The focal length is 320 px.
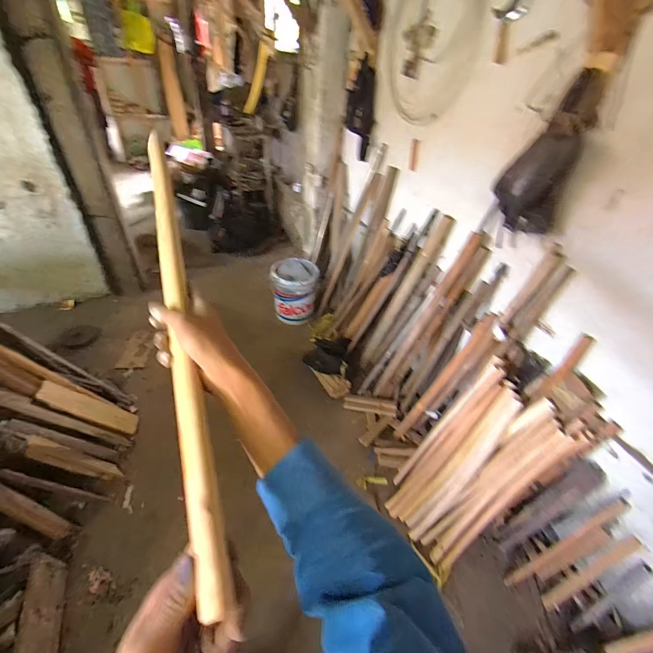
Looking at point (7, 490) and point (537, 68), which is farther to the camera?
point (7, 490)

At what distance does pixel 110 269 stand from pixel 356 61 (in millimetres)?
2130

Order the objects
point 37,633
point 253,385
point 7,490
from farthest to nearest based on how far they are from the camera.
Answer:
point 7,490
point 37,633
point 253,385

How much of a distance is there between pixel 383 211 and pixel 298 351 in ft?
3.417

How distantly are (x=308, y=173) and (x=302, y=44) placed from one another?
29.77 inches

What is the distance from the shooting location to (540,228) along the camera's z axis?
42.96 inches

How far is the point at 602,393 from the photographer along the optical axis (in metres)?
1.151

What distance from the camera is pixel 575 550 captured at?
134.4 centimetres

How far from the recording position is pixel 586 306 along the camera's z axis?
118.8 centimetres

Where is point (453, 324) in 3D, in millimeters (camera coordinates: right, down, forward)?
(619, -10, 1578)

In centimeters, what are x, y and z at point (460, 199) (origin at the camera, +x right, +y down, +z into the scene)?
(61.2, -57.7, 147.1)

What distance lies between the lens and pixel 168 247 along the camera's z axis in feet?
1.402

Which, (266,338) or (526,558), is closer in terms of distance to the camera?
(526,558)

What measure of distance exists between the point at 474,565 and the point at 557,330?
3.497ft

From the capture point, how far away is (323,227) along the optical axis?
2512mm

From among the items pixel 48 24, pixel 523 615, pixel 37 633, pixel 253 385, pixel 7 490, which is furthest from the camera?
pixel 48 24

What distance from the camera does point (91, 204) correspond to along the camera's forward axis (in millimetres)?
2065

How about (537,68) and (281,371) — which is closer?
(537,68)

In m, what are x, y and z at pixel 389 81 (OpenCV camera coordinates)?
(0.331, -1.294, 1.706)

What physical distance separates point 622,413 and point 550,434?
233mm

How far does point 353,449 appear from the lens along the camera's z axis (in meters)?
1.622

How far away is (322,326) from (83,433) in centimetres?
145.0

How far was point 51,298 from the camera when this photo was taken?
220.3 cm
